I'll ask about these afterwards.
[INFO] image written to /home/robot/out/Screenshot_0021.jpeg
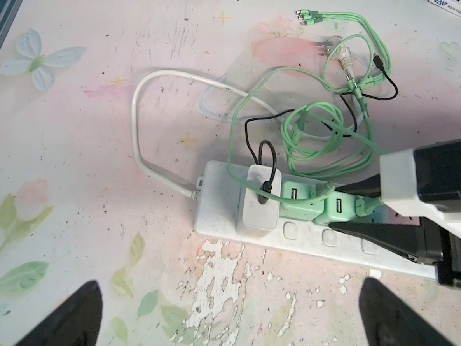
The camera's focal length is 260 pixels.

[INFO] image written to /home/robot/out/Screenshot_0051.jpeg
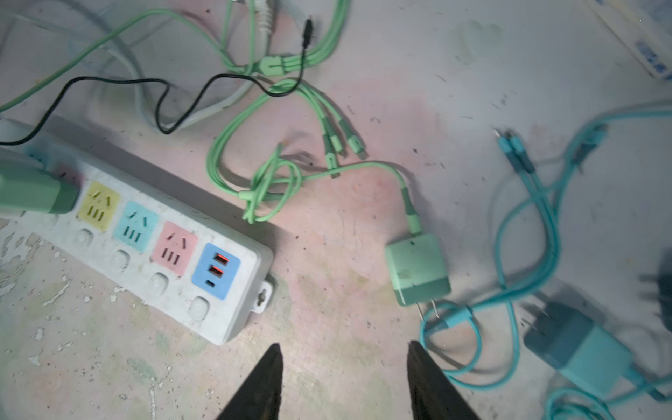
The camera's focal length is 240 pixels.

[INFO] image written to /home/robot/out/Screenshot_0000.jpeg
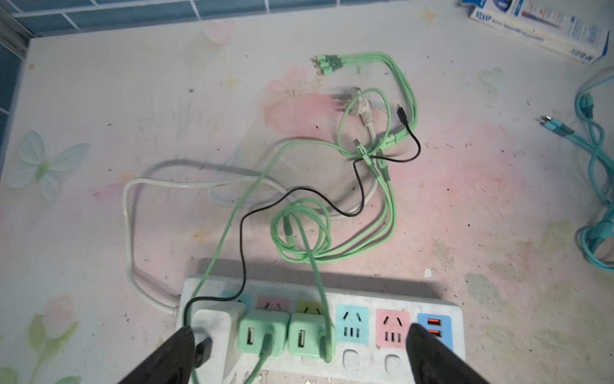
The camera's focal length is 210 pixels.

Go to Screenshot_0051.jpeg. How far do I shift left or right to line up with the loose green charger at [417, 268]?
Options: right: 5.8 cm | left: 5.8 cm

right: 5.8 cm

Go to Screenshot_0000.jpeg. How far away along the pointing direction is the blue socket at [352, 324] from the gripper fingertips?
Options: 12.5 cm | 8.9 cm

8.9 cm

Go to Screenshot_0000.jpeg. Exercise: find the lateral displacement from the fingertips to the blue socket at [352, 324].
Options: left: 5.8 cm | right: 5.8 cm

right: 5.8 cm

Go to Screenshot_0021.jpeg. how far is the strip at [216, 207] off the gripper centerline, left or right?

left: 1.1 cm

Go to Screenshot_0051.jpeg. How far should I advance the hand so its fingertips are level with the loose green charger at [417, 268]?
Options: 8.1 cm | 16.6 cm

8.1 cm

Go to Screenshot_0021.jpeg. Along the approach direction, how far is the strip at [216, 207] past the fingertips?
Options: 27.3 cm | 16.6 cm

16.6 cm

